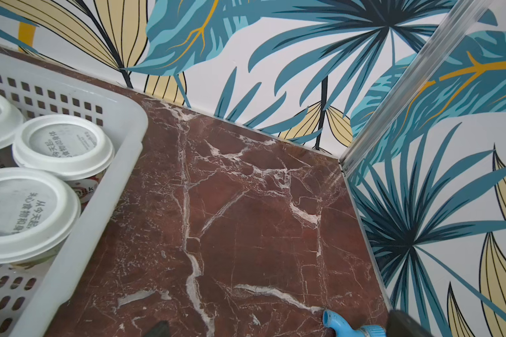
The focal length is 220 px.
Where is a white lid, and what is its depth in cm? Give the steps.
Location: (24, 208)
Endpoints: (24, 169), (24, 259)
Size in pixels = 259 - 169 = 90 px
True size ≈ 7.0 cm
Depth = focal length · true size / size in pixels = 220 · 7.0 / 90 = 17.1 cm
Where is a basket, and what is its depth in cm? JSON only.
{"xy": [16, 299], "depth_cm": 19.5}
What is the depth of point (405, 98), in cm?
48.9
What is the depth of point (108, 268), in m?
0.241
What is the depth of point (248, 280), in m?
0.298
